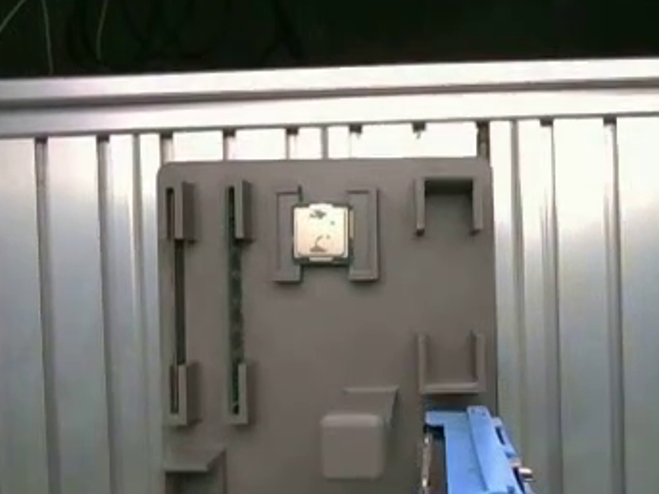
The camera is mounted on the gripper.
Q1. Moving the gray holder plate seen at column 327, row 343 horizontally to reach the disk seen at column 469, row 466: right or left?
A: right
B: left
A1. A

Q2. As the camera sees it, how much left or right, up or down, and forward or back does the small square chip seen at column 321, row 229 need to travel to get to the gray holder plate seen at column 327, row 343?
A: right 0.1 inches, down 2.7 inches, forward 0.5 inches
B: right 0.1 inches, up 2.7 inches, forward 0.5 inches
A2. A

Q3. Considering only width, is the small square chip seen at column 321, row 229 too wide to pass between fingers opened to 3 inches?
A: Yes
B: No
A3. B

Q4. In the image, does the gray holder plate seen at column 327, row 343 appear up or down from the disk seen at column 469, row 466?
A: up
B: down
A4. A

